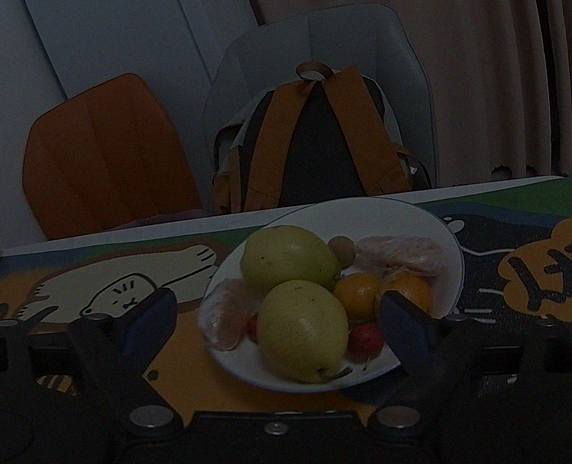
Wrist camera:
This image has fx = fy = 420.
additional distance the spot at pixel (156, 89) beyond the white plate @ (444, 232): 746 mm
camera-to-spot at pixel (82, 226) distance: 1075 mm
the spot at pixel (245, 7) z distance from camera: 1240 mm
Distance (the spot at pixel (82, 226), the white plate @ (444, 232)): 1030 mm
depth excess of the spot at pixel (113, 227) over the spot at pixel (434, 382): 1053 mm
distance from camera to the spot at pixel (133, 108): 1004 mm
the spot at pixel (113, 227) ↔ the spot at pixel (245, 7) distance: 823 mm
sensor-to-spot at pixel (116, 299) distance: 447 mm
